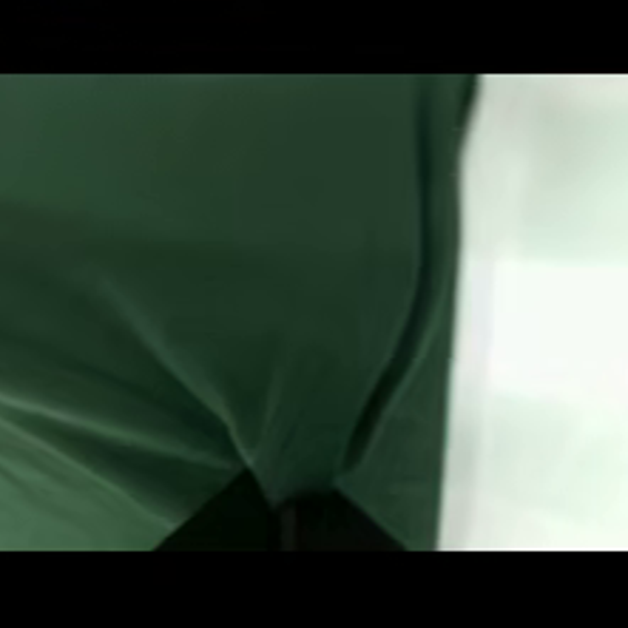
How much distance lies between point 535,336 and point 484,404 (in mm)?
29

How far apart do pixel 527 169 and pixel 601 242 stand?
1.02 inches

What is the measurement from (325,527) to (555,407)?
0.088 m

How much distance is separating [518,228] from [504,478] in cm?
8.4

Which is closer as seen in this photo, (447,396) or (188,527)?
(188,527)

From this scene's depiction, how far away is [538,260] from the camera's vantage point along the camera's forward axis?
17.7 centimetres

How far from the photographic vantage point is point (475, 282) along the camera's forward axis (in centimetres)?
18.7

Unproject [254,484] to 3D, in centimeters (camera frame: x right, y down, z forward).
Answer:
(-1.5, 4.4, 16.6)

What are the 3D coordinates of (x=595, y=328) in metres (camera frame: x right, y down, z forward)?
(0.074, 0.004, 0.178)

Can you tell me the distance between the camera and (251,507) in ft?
0.493

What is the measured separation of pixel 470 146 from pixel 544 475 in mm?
103

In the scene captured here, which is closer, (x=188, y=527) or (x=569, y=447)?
(x=188, y=527)

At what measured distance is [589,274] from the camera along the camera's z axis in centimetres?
17.2

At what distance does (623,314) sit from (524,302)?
0.024 metres

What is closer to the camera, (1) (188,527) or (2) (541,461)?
(1) (188,527)

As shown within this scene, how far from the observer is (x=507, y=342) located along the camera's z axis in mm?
192

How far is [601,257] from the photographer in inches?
6.67

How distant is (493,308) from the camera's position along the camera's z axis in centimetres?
18.9

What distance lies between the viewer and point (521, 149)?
16.6 cm

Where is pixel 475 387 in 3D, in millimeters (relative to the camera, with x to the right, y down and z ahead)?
(49, 23, 202)

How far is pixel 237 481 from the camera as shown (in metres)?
0.168
